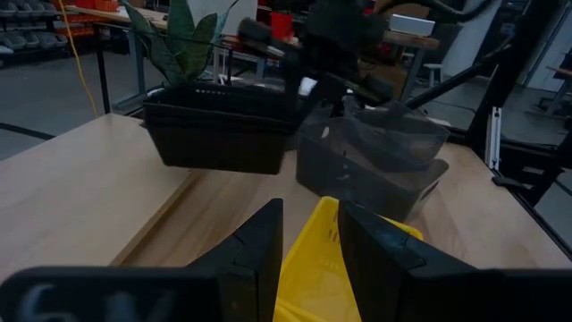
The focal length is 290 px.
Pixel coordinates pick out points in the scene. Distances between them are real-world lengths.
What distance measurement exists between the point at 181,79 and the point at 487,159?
2.291 ft

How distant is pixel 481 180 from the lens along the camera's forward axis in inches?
23.79

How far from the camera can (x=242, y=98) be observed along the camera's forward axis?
422mm

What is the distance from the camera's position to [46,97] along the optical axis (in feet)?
8.908

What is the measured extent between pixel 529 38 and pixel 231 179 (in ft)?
2.290

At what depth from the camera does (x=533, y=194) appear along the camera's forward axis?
0.753 meters

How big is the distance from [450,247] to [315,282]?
8.37 inches

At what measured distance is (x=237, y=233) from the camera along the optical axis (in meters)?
0.075

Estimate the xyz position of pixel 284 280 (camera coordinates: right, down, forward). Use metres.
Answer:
(-0.003, 0.100, 0.249)

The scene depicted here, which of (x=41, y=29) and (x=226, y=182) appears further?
(x=41, y=29)

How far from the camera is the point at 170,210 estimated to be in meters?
0.368

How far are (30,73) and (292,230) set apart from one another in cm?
413.0

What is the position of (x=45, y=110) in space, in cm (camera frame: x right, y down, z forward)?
(-211.2, -46.5, 248.4)

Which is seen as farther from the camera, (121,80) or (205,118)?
(121,80)

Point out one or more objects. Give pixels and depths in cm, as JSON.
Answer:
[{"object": "yellow basket", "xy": [312, 259], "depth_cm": 32.0}]

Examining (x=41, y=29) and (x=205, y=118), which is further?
(x=41, y=29)

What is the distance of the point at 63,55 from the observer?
3.649 metres

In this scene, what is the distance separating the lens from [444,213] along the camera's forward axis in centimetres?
47.0
